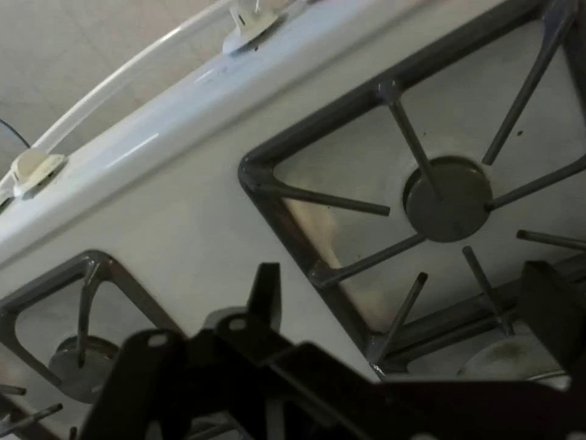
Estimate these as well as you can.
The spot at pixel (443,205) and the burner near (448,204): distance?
0.4 centimeters

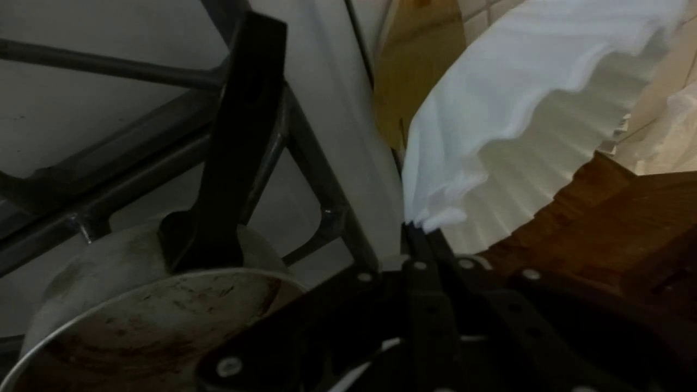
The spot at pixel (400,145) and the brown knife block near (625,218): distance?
15.4 centimeters

